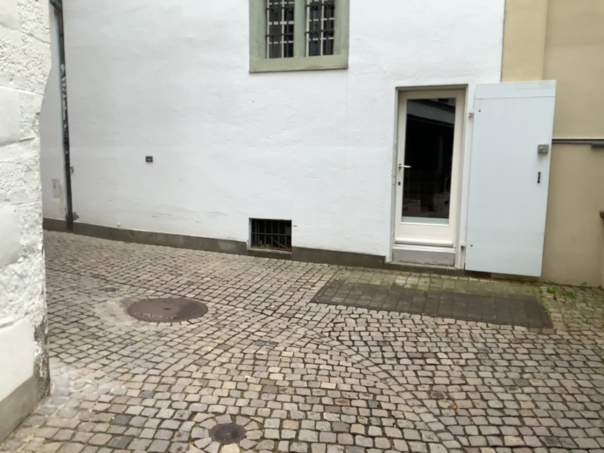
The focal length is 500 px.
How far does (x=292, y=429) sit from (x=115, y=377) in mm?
1238

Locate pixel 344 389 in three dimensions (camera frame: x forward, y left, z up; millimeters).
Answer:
(3234, -308, -1055)

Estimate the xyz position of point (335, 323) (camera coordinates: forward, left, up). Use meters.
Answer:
(4.51, -0.34, -0.87)

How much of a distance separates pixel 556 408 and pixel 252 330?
7.61ft

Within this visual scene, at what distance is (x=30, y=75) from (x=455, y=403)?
3068mm

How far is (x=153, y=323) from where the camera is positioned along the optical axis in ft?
13.9

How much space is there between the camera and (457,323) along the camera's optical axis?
177 inches

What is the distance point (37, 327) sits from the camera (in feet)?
9.40

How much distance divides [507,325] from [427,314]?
2.35ft

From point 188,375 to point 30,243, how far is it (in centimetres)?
130

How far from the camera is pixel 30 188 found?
2721 mm

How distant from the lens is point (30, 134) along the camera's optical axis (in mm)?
2678

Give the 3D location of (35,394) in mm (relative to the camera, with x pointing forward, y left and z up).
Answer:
(2814, 1477, -945)

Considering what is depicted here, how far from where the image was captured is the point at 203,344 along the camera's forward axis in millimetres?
3857

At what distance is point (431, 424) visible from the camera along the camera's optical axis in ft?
9.30

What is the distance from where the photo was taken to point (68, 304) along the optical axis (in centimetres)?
452

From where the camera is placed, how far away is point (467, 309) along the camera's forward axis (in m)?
4.91
